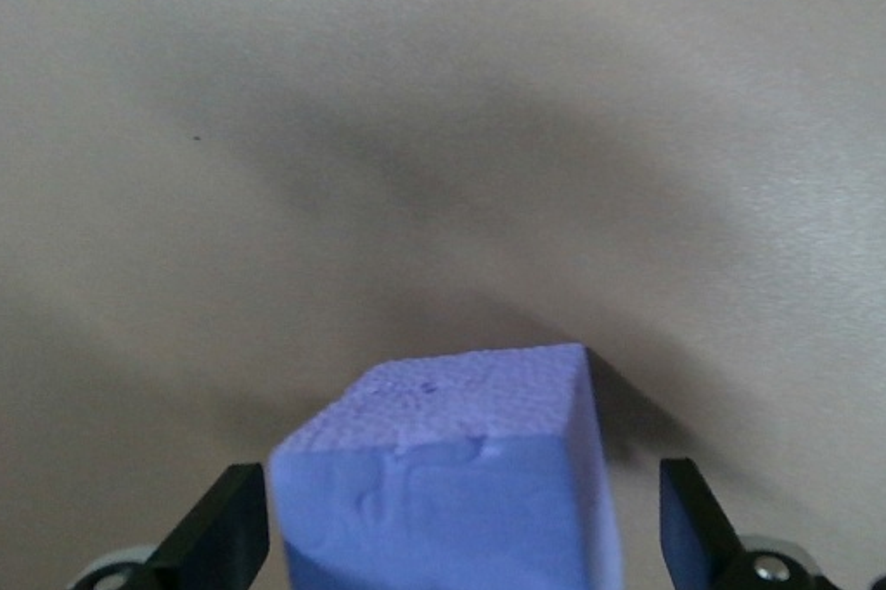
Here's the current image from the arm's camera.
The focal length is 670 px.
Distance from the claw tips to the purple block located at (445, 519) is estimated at 4.9 centimeters.
